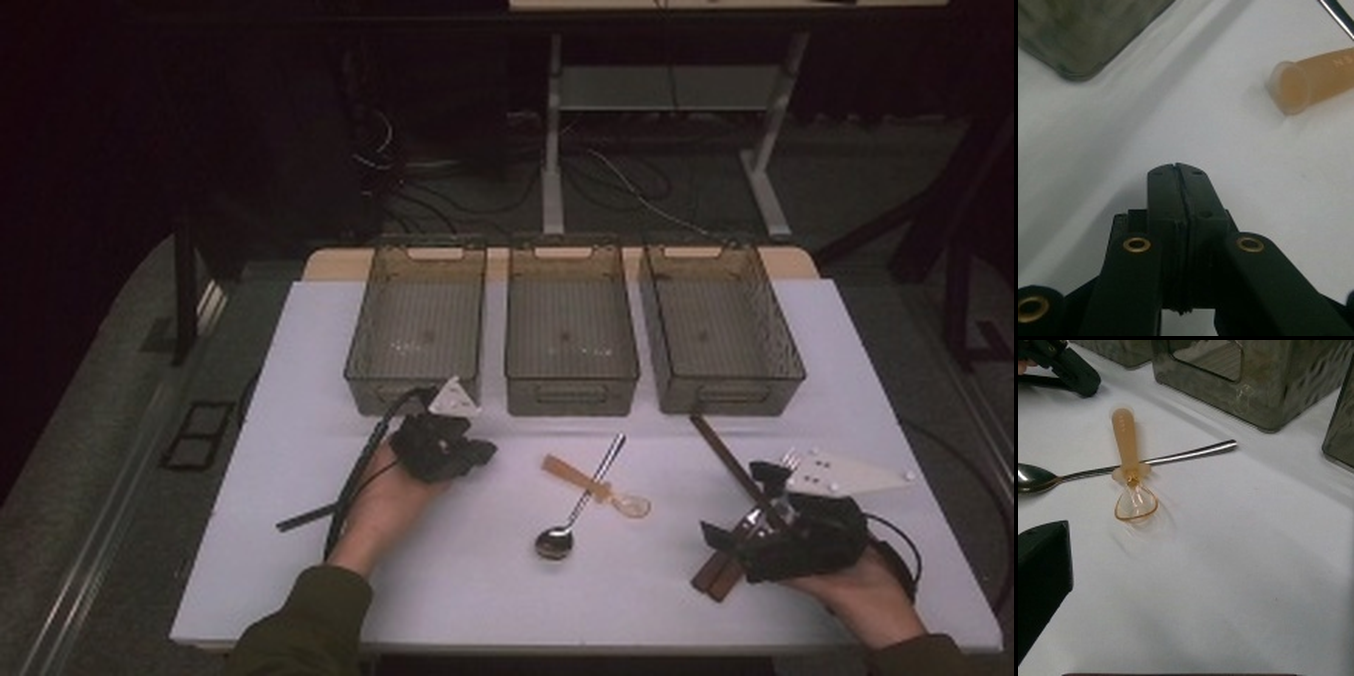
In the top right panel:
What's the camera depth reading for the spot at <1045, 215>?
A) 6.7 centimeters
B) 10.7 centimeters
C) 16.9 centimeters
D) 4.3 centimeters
B
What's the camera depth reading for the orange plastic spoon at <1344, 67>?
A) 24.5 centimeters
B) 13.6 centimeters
B
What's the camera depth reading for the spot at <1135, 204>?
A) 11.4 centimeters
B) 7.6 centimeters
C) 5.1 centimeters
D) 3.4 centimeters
A
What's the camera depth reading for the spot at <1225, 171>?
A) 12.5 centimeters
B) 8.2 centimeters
A
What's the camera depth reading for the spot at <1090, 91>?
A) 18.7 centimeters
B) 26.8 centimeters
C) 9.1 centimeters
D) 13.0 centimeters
D
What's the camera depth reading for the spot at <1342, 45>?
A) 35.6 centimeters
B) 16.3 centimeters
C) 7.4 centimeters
B
